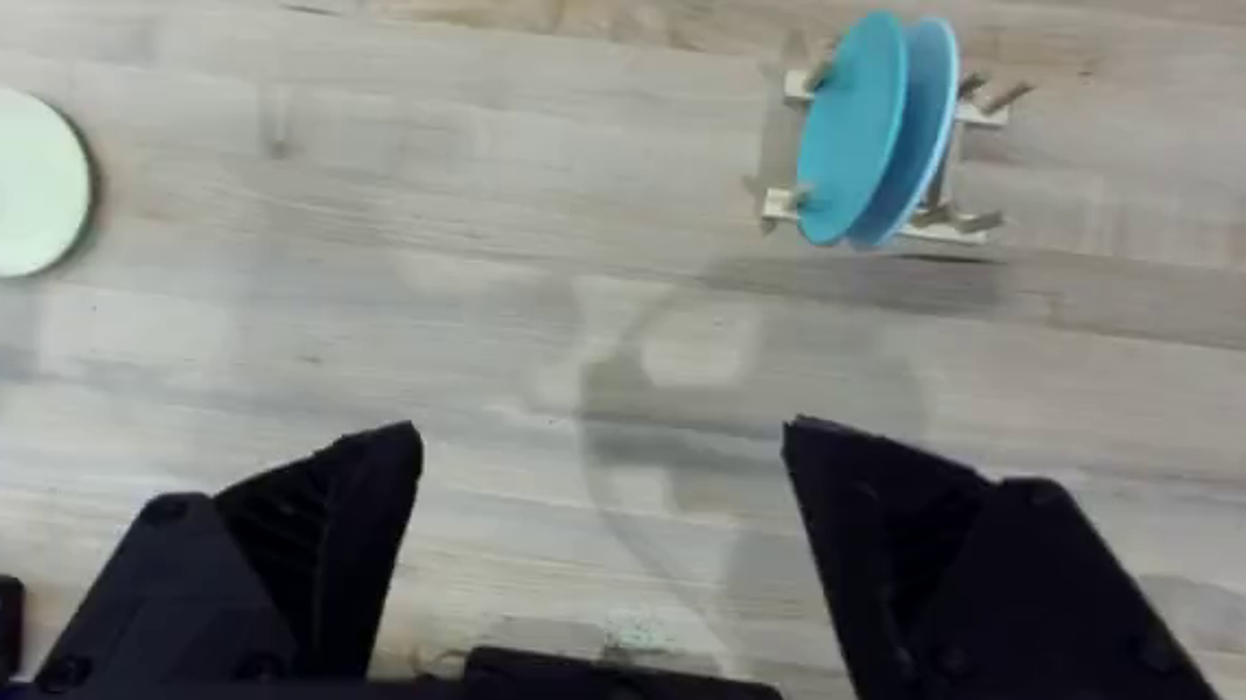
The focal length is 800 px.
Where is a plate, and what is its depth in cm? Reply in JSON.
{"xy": [1, 180], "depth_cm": 49.9}
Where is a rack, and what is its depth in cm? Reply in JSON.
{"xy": [962, 219], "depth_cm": 46.2}
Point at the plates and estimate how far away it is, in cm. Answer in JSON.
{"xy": [874, 127], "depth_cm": 37.7}
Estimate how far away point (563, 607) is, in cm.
50.7
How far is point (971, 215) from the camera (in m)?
0.472
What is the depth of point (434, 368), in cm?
49.7
